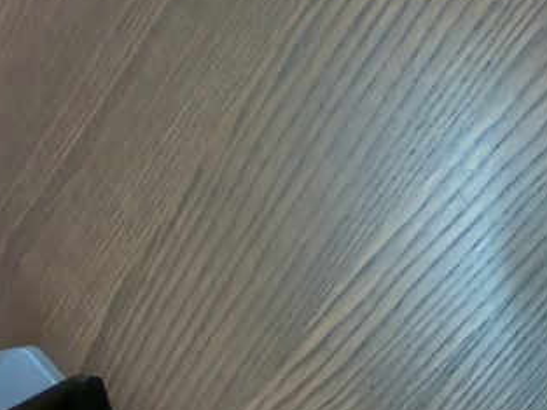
Query: Point (90, 393) vs point (179, 260): is the first one farther from the camera? True or false?
Result: false
Query: Point (214, 136) vs point (533, 177): is the first one farther from the camera? True or false?
Result: true
Query: Point (474, 374) vs point (116, 152): is the first one farther from the camera? True or false?
Result: false
Query: Distance of point (329, 70) from camera < 20 centimeters? True or false?
Result: false
